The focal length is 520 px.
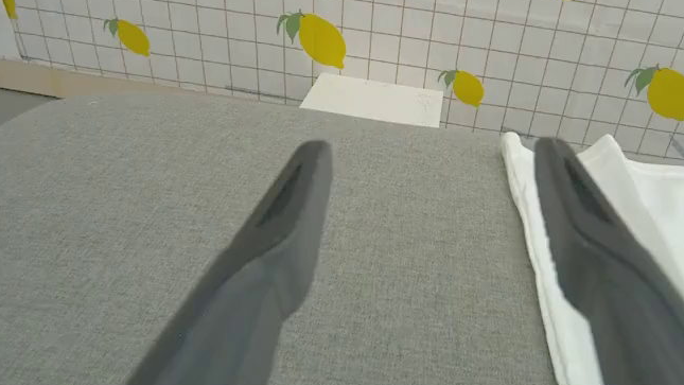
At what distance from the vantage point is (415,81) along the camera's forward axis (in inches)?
34.91

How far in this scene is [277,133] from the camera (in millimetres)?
369

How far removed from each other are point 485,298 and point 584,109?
722 millimetres

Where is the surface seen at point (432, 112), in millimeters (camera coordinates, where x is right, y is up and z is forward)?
(146, 130, 833)

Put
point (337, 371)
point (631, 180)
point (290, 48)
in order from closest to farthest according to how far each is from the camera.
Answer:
point (337, 371) < point (631, 180) < point (290, 48)

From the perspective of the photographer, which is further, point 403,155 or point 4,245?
point 403,155

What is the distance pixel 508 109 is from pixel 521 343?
28.32 inches

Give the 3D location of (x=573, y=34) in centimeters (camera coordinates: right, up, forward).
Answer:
(36.9, 25.2, 77.3)

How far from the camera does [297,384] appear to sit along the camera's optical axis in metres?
0.213

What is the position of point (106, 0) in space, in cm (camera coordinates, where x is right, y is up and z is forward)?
(-40.9, 33.5, 92.2)

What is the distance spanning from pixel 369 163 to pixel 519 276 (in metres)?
0.124

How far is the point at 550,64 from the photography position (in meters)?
0.811

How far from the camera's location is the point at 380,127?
15.11 inches

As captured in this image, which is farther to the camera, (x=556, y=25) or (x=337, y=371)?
(x=556, y=25)

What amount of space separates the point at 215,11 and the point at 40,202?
667 mm

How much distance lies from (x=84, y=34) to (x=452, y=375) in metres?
0.988

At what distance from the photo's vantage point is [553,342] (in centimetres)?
22.6

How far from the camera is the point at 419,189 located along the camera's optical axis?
317mm

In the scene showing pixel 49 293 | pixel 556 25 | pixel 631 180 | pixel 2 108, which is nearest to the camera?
pixel 49 293

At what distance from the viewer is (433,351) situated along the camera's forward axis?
8.82 inches

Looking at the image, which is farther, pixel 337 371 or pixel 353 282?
pixel 353 282

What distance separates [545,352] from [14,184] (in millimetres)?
294

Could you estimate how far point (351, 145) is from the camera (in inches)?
14.17
